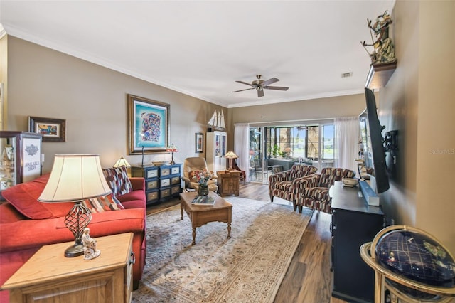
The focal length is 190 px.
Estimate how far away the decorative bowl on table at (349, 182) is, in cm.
273.0
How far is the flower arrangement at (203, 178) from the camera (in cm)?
315.4
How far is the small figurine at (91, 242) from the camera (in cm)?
122.3
